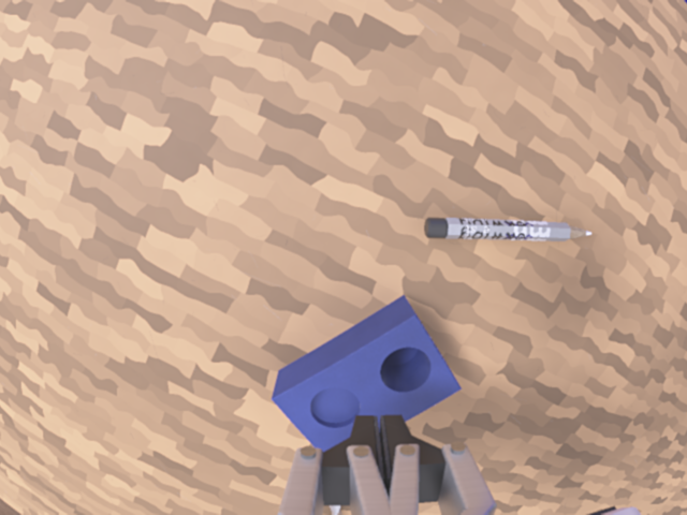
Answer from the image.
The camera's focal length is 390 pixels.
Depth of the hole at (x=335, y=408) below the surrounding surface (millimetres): 4
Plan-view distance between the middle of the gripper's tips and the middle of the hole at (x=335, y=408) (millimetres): 21
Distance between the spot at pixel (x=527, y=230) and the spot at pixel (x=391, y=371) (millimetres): 95
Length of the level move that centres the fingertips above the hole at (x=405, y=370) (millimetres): 17
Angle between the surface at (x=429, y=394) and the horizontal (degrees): 0
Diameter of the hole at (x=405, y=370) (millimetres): 23
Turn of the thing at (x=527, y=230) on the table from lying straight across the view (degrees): 1
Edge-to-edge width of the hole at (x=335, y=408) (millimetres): 23
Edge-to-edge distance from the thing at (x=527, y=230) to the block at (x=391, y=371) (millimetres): 30
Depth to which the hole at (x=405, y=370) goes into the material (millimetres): 26
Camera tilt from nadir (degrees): 12
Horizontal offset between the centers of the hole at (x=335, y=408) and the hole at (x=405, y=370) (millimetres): 36
